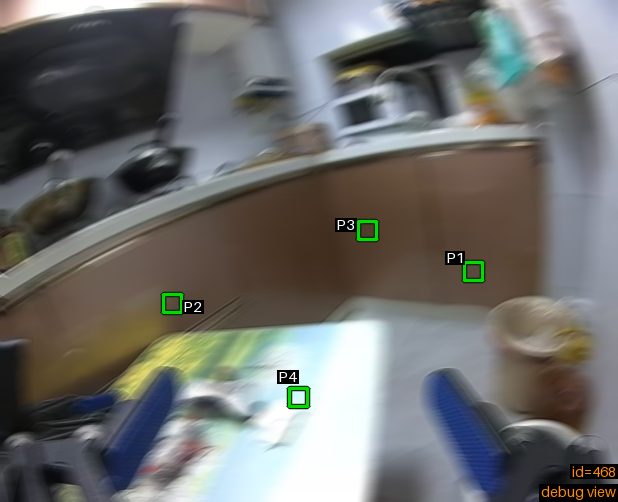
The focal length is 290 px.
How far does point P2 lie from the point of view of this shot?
about 73.4 centimeters
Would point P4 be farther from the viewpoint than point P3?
no
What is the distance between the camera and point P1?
about 102.3 centimeters
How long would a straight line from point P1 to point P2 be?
about 107.0 centimeters
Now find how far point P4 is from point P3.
about 96.0 centimeters
